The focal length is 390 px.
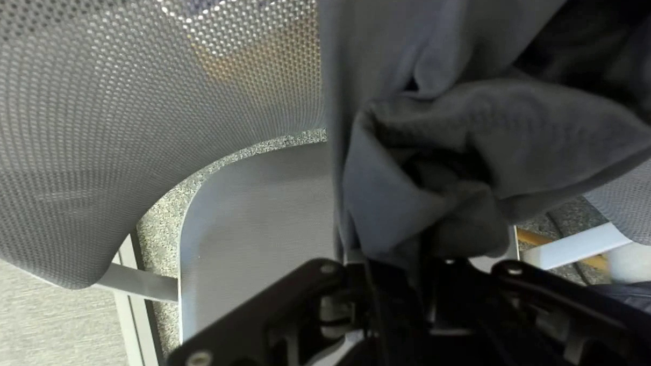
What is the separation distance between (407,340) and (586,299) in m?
0.058

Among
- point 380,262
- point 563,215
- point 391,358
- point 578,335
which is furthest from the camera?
point 563,215

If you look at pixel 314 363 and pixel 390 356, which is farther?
pixel 314 363

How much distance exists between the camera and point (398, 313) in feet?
0.305

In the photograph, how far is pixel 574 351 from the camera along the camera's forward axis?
104 mm

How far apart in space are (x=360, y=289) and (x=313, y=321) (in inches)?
0.67

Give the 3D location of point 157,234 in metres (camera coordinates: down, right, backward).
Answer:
(0.178, -0.582, -1.359)

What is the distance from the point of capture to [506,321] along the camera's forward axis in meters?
0.091

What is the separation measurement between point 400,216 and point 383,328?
42 mm

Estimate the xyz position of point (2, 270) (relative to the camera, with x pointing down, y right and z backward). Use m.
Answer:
(0.285, -1.056, -1.273)

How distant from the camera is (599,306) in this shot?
0.341 ft

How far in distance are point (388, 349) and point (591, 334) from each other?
6.0 cm

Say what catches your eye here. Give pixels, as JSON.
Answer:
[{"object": "clothing", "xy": [459, 128]}, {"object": "seat", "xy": [261, 225]}]

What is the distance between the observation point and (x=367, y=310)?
0.395ft

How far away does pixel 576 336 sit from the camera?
0.341ft

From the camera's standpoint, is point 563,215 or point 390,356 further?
point 563,215

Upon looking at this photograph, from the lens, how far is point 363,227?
13.2cm

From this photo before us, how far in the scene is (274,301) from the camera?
103mm
